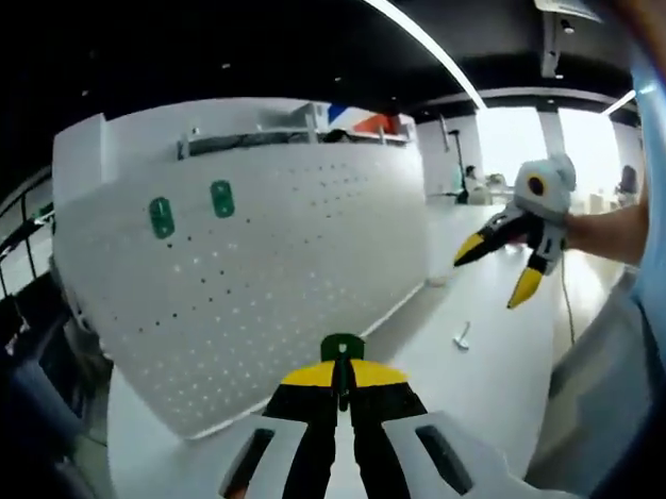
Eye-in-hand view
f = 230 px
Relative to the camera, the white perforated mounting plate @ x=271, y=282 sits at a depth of 296 millimetres.
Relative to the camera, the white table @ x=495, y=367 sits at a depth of 266 millimetres.
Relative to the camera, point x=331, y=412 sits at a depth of 61 millimetres.
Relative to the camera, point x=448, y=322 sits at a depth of 419 millimetres.
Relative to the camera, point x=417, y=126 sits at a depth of 4706 millimetres.
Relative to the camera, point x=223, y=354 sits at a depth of 253 millimetres.
